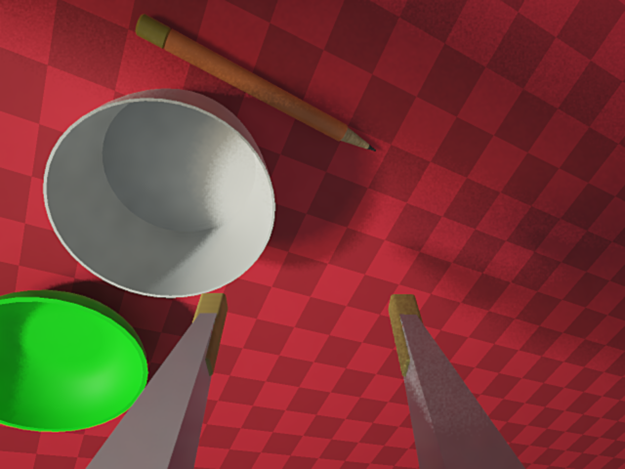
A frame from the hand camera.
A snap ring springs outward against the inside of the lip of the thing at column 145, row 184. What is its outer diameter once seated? 3.8 inches
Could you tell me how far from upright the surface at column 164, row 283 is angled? 2 deg
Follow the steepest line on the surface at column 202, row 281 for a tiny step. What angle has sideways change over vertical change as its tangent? 2 deg
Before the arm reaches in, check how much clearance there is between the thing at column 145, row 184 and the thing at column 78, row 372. 1.8 inches
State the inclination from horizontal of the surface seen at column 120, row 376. 45 deg
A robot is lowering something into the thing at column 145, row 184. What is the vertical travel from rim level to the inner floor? 2.3 inches
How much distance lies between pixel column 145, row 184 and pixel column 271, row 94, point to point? 3.6 inches
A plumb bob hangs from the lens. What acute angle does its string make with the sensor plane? 59 deg
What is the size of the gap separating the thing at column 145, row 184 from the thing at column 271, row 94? 0.4 inches
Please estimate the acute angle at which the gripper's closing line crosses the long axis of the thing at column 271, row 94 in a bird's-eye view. 28 deg
